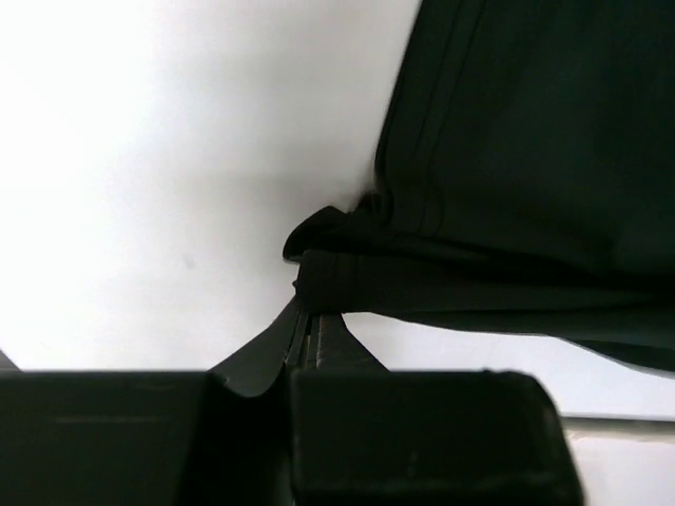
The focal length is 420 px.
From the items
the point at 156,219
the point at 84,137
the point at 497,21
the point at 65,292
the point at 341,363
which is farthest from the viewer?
the point at 65,292

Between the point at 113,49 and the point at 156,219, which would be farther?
the point at 156,219

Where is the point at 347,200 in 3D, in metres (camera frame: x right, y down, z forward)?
(0.007, -0.023, 0.170)

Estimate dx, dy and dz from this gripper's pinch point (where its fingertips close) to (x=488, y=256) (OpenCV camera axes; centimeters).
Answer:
(6.6, -1.7, 0.8)

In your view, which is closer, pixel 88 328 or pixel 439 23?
pixel 439 23

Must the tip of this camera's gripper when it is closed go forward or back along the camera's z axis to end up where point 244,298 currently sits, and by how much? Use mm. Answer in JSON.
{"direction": "forward", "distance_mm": 67}

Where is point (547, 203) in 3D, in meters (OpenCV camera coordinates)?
(0.076, -0.019, 0.144)

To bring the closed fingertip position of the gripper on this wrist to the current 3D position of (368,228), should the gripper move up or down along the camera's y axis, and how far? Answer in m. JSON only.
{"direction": "up", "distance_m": 0.027}

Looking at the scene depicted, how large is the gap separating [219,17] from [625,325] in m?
0.193

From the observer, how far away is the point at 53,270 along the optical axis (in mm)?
213

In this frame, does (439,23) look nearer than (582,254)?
Yes

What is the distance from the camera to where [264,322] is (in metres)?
0.228

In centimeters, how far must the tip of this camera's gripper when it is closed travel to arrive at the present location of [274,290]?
6.4

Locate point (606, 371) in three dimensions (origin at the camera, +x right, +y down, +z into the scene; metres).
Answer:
(0.158, 0.065, 0.234)

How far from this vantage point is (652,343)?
0.588 ft

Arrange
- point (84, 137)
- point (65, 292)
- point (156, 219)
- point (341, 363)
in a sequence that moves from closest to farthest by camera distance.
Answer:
point (341, 363) < point (84, 137) < point (156, 219) < point (65, 292)

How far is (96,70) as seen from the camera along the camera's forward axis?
14.1 centimetres

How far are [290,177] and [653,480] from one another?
14.25 inches

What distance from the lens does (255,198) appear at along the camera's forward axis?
0.567ft

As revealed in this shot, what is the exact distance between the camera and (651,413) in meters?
0.260

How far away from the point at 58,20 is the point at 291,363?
134 mm

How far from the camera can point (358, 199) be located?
0.170 meters

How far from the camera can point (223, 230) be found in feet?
0.609

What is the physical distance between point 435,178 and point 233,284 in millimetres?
116

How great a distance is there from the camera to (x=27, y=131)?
159mm

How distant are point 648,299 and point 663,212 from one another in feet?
0.140

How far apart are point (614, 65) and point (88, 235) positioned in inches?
8.42
